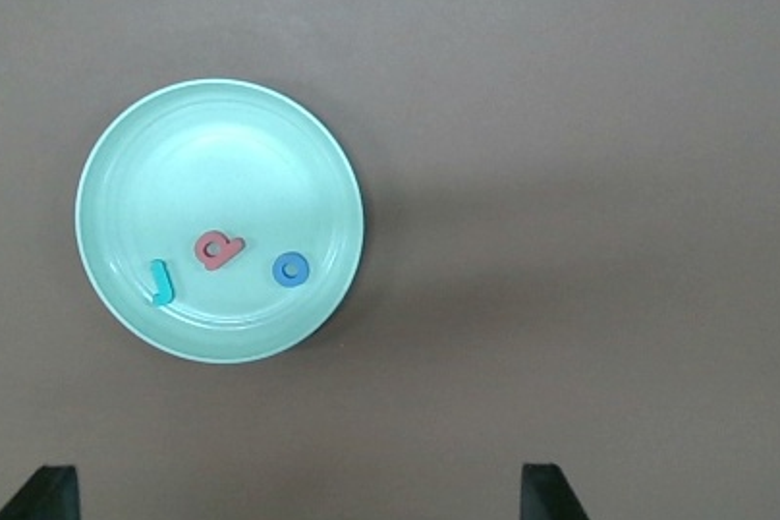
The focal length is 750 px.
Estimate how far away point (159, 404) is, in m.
0.56
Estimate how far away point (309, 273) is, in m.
0.53
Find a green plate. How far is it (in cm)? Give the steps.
Pixel: (224, 159)
Opposite edges: (76, 221), (362, 221)
Size in the image = 362 - 76 = 286 px
Real size ~ 19.8 cm
Distance = focal length * real size / size in the image = 750 * 19.8 / 286 = 51.9 cm
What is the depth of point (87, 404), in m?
0.56
